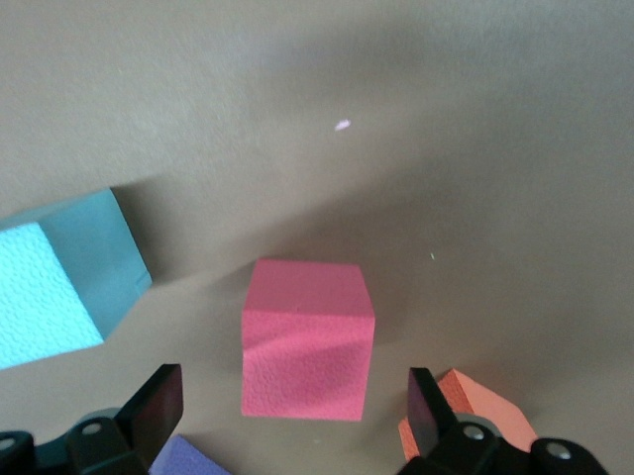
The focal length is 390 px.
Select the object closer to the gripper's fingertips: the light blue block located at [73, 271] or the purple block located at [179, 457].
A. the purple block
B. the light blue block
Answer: B
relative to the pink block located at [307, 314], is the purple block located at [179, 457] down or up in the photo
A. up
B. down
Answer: B
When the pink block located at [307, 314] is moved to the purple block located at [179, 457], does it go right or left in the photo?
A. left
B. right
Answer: A
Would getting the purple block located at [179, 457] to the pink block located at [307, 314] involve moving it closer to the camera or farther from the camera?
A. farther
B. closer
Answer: B
